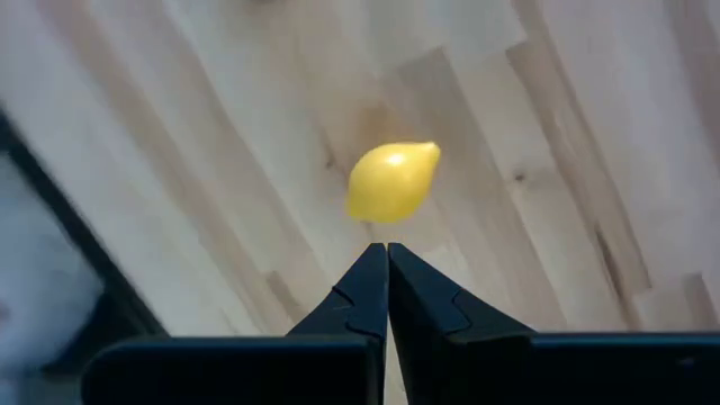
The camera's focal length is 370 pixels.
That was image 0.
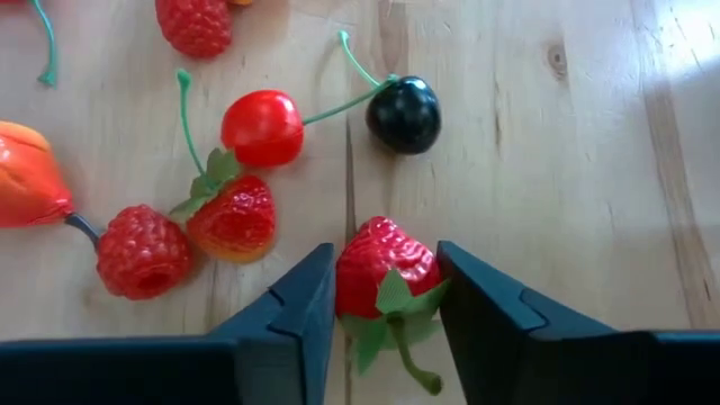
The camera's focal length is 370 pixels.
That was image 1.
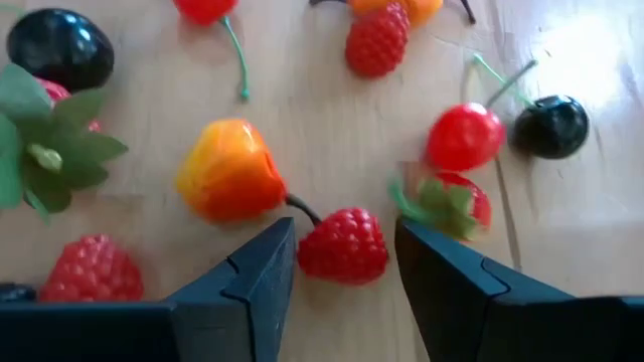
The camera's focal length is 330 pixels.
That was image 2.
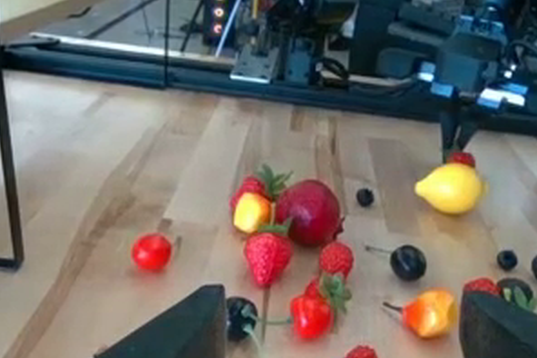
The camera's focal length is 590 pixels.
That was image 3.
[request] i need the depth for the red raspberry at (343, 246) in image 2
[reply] 10.0 cm
